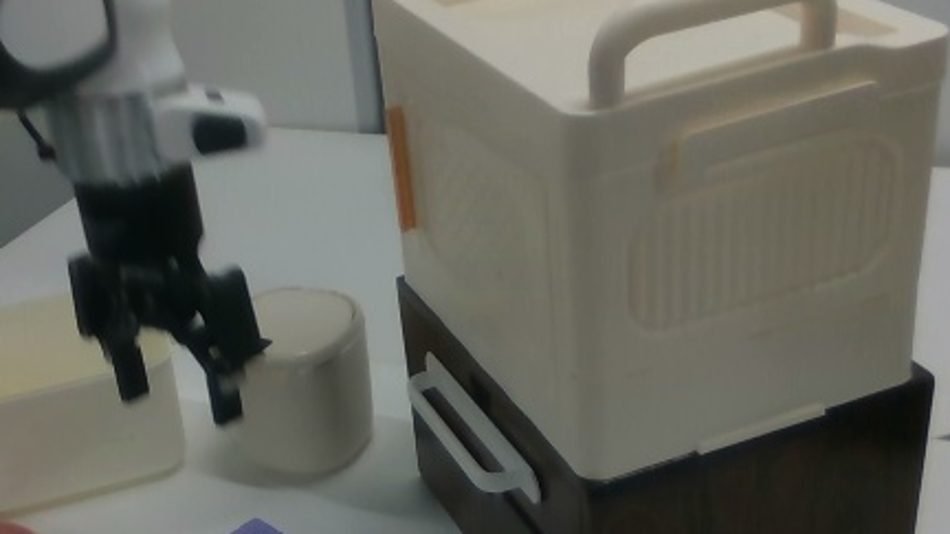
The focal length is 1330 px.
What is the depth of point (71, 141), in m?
0.786
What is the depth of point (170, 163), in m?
0.812
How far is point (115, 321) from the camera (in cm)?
87.7
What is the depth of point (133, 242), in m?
0.811
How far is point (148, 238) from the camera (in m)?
0.810
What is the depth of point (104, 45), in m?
0.731
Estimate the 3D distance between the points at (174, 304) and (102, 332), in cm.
9.2
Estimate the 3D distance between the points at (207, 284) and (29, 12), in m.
0.192
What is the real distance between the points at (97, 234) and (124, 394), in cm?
13.8
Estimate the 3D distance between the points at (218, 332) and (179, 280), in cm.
4.2
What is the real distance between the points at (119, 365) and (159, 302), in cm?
8.8
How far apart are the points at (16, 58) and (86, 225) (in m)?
0.149
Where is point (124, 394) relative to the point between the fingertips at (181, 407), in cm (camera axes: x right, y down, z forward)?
-4.1, -0.9, 1.8
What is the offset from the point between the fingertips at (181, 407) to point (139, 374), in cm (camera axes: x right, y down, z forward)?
-3.2, -2.3, 2.4
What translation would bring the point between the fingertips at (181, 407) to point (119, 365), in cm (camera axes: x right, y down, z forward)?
-4.3, -2.9, 0.9
